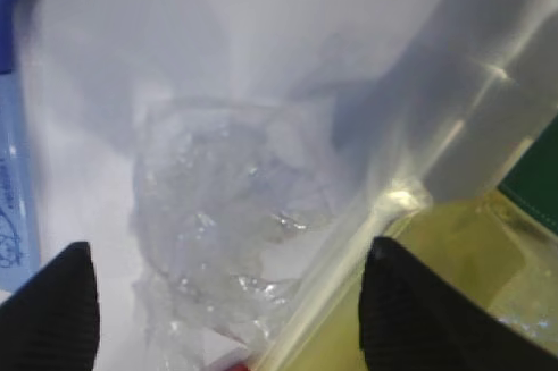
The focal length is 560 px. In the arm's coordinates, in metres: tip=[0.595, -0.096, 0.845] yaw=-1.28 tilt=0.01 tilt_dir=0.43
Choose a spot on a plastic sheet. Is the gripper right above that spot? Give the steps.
Plastic sheet: at (219, 217)
Going straight down, the gripper lands at: (223, 160)
Error right in the picture ≈ -0.001 m
Error up in the picture ≈ -0.018 m
Picture right, in the arm's axes = (cos(yaw), sin(yaw)) = (cos(-1.28), sin(-1.28)) = (0.287, -0.958)
Picture up, in the arm's axes = (-sin(yaw), cos(yaw)) = (0.958, 0.287)
Move = error right * picture right + error up * picture up = -0.001 * (0.287, -0.958) + (-0.018) * (0.958, 0.287) = (-0.018, -0.004) m
New position = tip + move = (0.595, -0.096) + (-0.018, -0.004) = (0.577, -0.100) m
Length of the move = sqrt((-0.018)^2 + (-0.004)^2) = 0.018 m
Lined up (within 0.02 m)? 0.018 < 0.02, so yes
